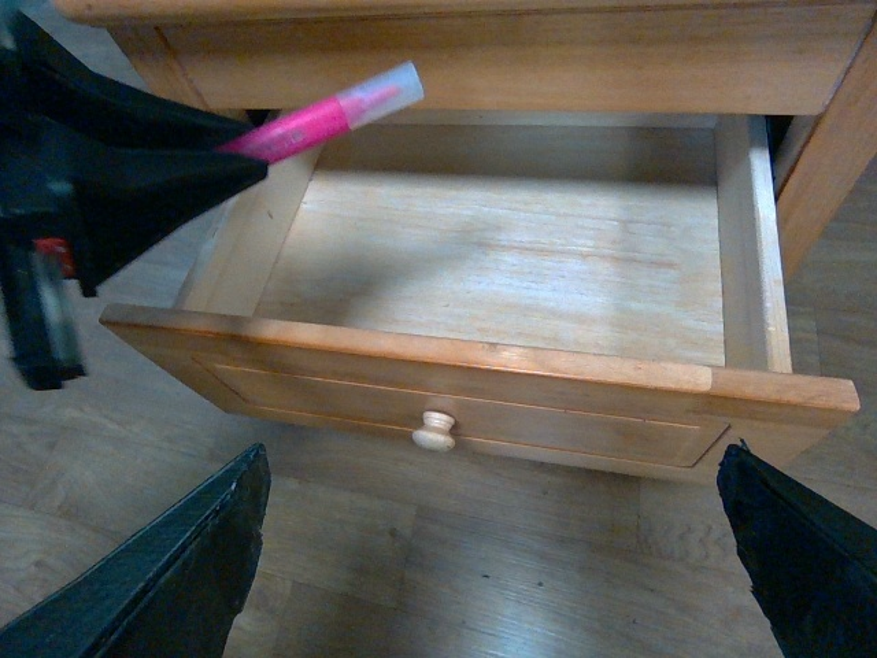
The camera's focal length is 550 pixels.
(1) In the real world, how wide is the marker? Tell me briefly.
Solution: 0.6 in wide.
(2) How big is the marker along its longest side? Tell me briefly.
Solution: About 3.2 in.
